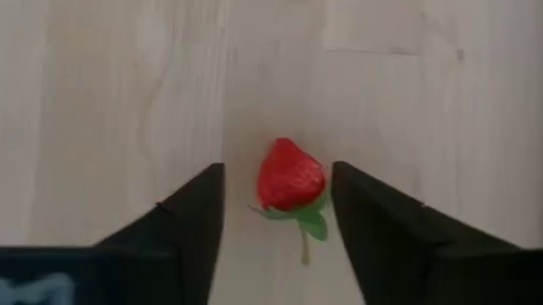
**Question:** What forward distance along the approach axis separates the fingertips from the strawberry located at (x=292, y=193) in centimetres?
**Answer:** 2.4cm

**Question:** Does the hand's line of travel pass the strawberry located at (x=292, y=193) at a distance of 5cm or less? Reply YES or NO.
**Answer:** YES

